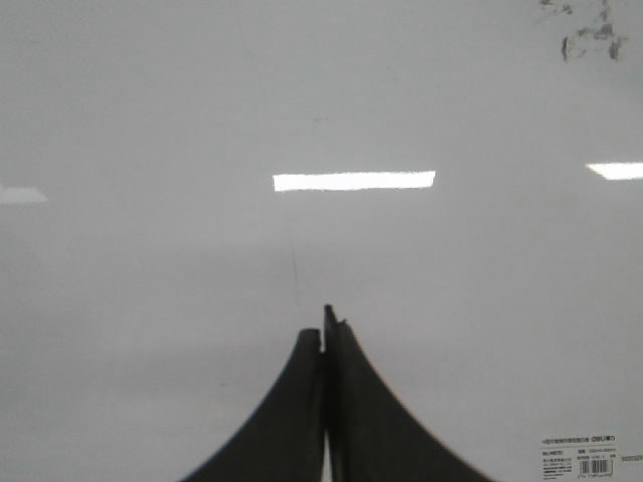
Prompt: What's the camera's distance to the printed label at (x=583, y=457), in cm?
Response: Approximately 32 centimeters.

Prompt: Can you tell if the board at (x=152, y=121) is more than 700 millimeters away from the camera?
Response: No.

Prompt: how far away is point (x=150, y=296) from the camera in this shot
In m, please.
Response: Approximately 0.32 meters.

